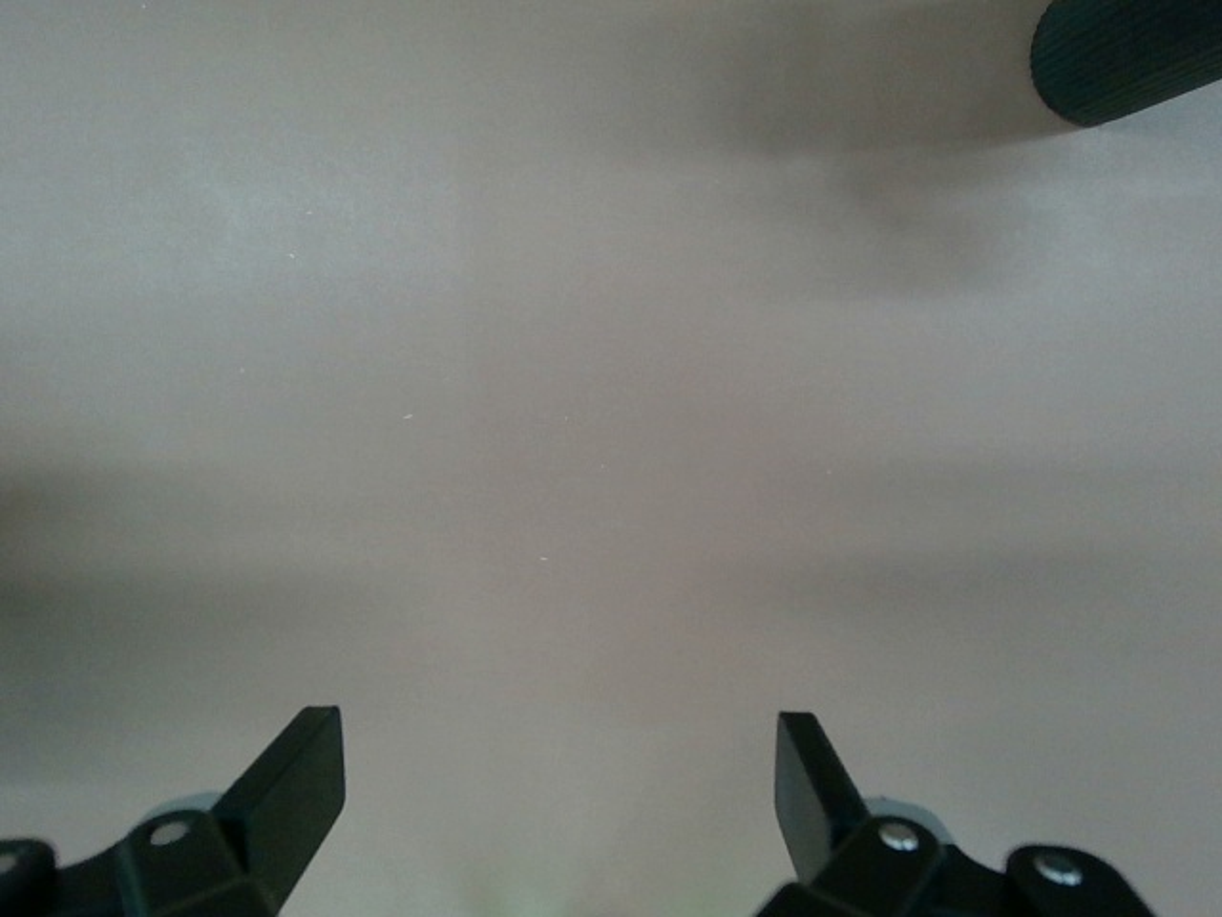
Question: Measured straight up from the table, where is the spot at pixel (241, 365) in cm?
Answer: Around 0.0cm.

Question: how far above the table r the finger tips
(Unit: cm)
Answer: Around 41.5cm.

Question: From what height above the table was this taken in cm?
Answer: Around 56.3cm.

